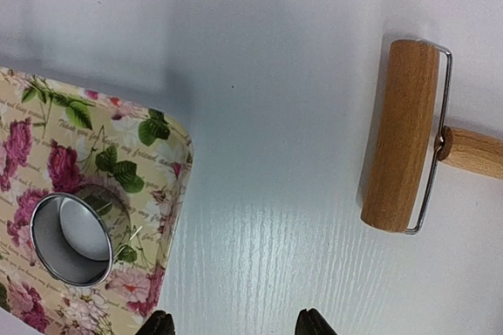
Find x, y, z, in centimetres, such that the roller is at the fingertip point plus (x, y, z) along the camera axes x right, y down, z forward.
(8.8, -9.7, 4.1)

